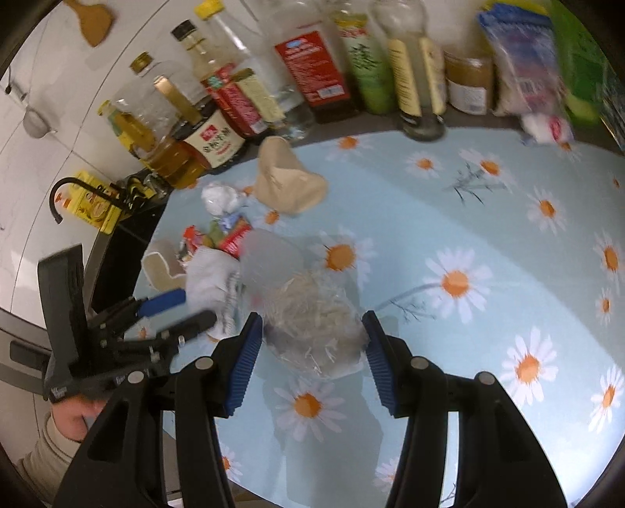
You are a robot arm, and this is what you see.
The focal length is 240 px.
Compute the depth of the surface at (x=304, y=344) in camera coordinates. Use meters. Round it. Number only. 0.10
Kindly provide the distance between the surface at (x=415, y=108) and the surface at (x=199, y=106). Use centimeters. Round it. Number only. 31
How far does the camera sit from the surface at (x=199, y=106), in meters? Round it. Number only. 0.29
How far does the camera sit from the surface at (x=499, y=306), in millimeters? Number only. 140
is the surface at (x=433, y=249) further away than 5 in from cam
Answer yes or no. yes
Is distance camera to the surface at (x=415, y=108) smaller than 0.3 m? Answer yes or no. yes
